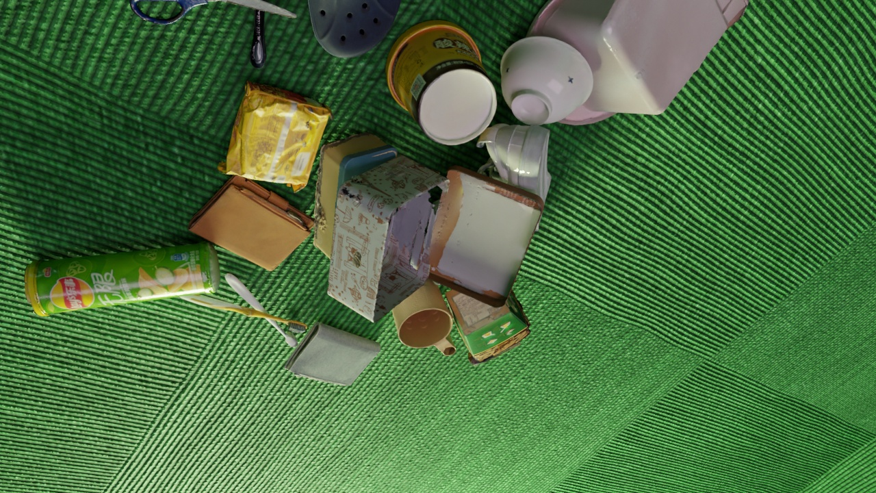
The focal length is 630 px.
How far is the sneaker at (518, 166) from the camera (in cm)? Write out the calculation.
Edges: (541, 126), (541, 199)
Real size parallel to the image plane ≈ 9.9 cm
Apparent size = 199 - 126 = 73 px
Depth = focal length × real size / apparent size = 630 × 9.9 / 73 = 85.4 cm
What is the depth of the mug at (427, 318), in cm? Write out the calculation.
Edges: (427, 281), (426, 347)
Real size parallel to the image plane ≈ 10.3 cm
Apparent size = √((427 - 426)² + (347 - 281)²) = 66 px
Depth = focal length × real size / apparent size = 630 × 10.3 / 66 = 98.3 cm
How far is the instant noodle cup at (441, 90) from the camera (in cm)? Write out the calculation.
Edges: (401, 34), (486, 128)
Real size parallel to the image plane ≈ 14.8 cm
Apparent size = √((486 - 401)² + (128 - 34)²) = 127 px
Depth = focal length × real size / apparent size = 630 × 14.8 / 127 = 73.4 cm
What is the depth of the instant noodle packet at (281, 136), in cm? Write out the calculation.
Edges: (287, 90), (257, 180)
Real size parallel to the image plane ≈ 11.6 cm
Apparent size = √((287 - 257)² + (180 - 90)²) = 95 px
Depth = focal length × real size / apparent size = 630 × 11.6 / 95 = 76.9 cm
